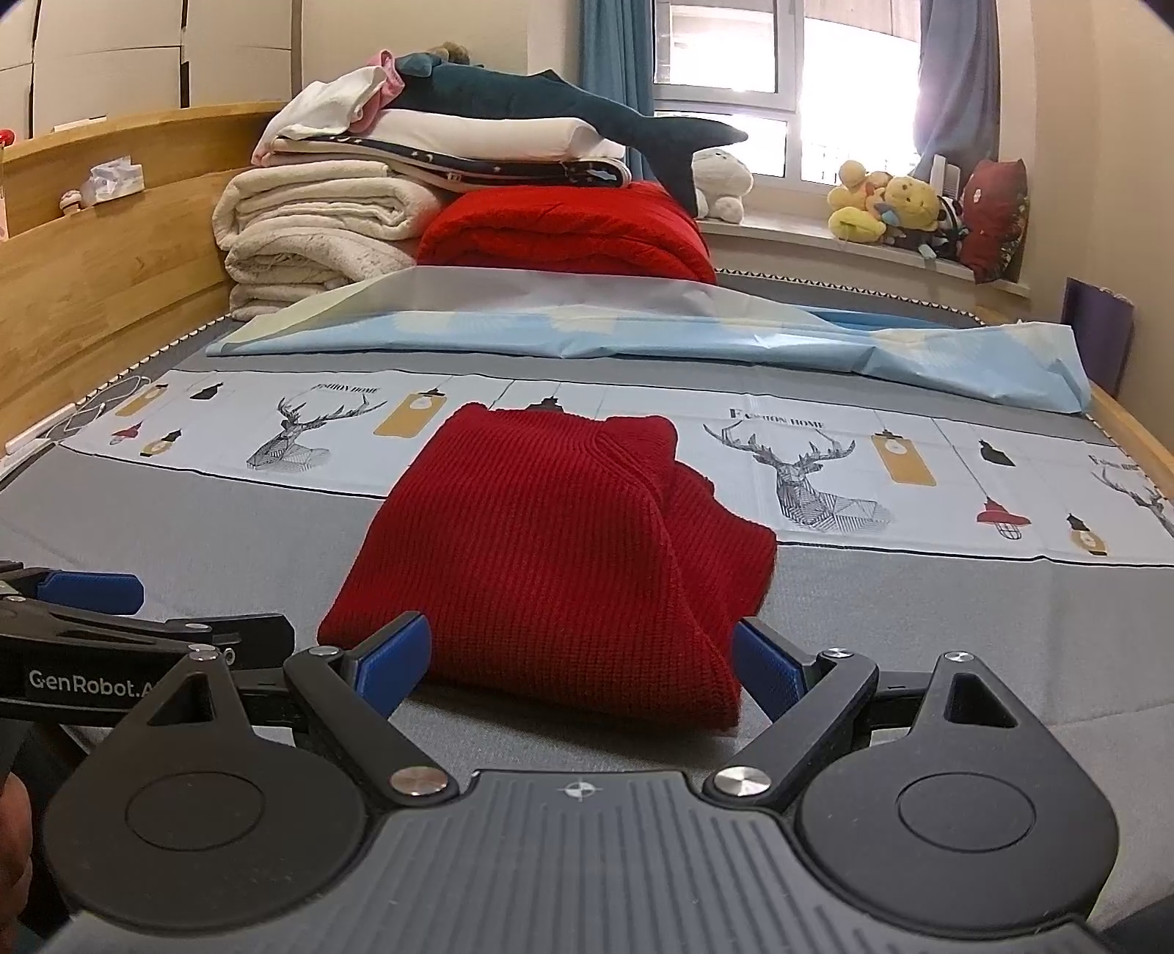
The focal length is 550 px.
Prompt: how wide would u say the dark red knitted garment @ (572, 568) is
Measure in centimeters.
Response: 28.6 centimetres

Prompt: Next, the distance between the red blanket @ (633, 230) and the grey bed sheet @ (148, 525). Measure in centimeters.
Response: 85.8 centimetres

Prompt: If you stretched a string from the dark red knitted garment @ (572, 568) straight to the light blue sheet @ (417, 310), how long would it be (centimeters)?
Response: 80.6 centimetres

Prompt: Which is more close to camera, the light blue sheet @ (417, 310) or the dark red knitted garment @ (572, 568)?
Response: the dark red knitted garment

